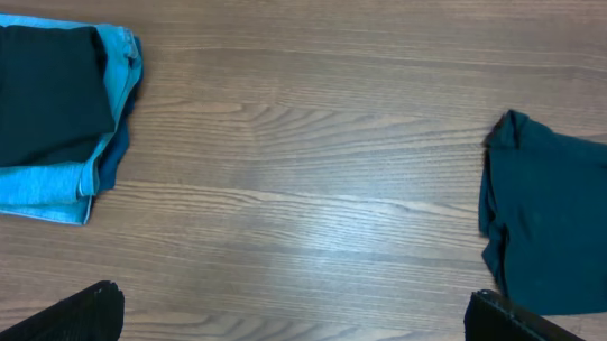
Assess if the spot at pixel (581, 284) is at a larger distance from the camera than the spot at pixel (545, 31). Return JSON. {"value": false}
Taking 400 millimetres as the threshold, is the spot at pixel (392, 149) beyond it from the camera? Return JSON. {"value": true}
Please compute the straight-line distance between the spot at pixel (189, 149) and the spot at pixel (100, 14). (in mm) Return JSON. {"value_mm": 265}
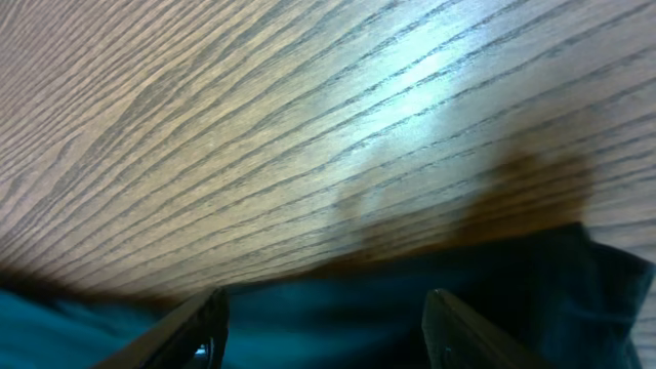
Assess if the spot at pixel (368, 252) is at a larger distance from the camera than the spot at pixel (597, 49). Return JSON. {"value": true}
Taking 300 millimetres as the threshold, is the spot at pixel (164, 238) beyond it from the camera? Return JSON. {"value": false}
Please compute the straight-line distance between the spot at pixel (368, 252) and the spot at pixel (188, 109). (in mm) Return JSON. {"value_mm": 114}
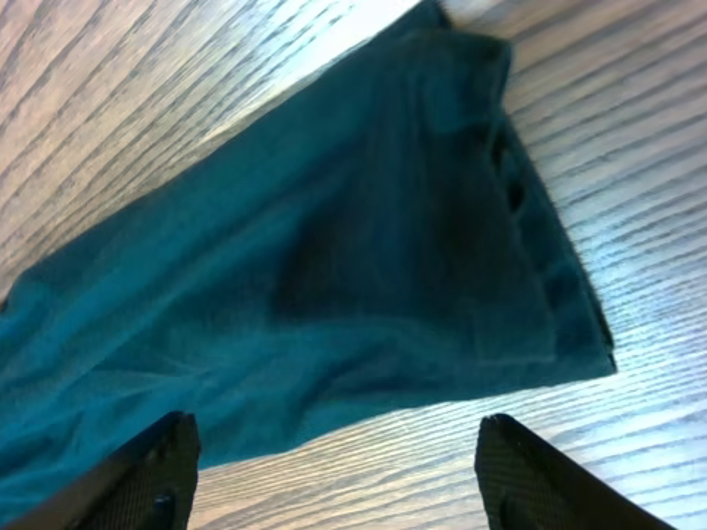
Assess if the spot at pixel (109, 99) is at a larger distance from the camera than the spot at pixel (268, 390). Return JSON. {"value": false}
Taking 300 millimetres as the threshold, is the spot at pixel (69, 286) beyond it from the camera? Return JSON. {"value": false}
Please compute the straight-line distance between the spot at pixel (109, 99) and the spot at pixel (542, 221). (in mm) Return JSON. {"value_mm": 141}
